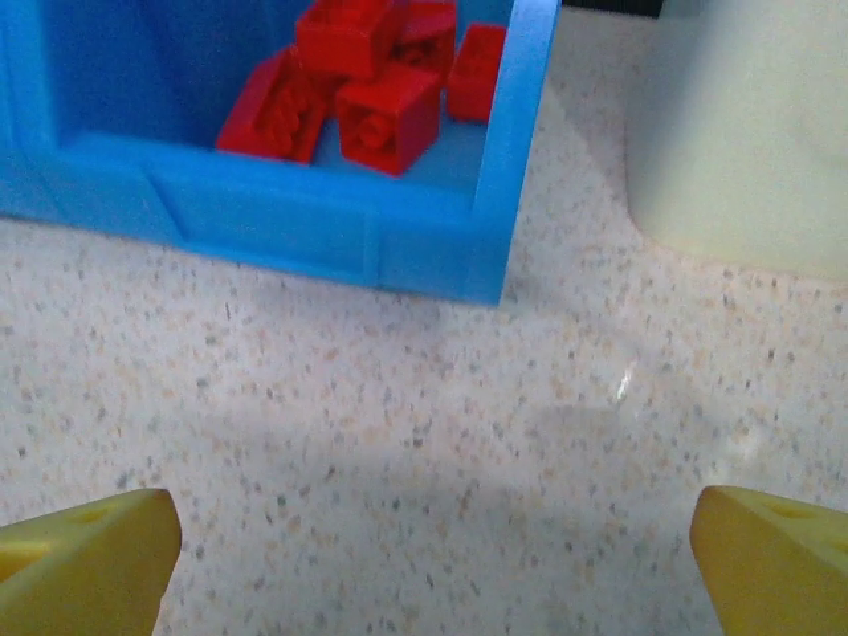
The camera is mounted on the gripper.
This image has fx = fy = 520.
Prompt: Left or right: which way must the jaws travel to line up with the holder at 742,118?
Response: right

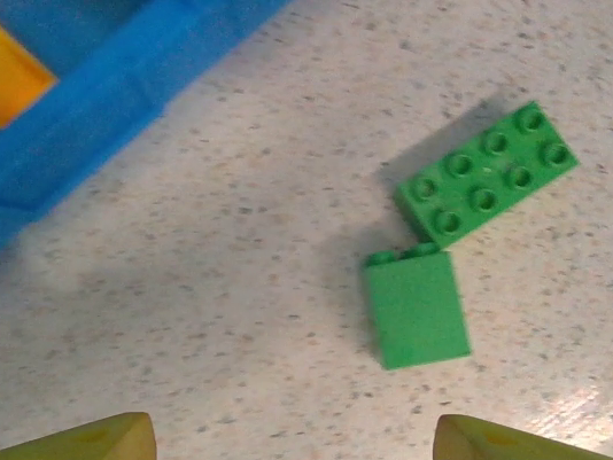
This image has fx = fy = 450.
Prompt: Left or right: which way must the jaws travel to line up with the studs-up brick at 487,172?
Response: right

